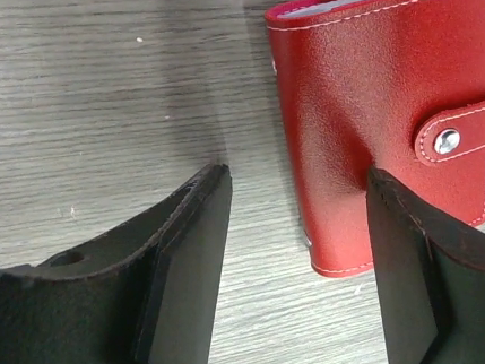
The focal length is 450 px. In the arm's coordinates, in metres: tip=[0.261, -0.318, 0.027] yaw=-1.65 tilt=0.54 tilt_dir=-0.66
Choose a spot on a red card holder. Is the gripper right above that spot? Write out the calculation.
Red card holder: at (391, 84)
Going straight down, the gripper lands at: (296, 175)
Gap right in the picture ~ 0.029 m
Gap up in the picture ~ 0.032 m
Picture right, in the arm's axes = (cos(yaw), sin(yaw)) = (cos(-1.65), sin(-1.65)) = (-0.079, -0.997)
Picture up, in the arm's axes = (-sin(yaw), cos(yaw)) = (0.997, -0.079)
Move = gap right * picture right + gap up * picture up = 0.029 * (-0.079, -0.997) + 0.032 * (0.997, -0.079) = (0.030, -0.031) m
Target = tip + move = (0.261, -0.318) + (0.030, -0.031) = (0.291, -0.349) m
Length of the move = sqrt(0.030**2 + (-0.031)**2) = 0.043 m
Lined up (within 0.02 m)? 0.043 >= 0.02, so no
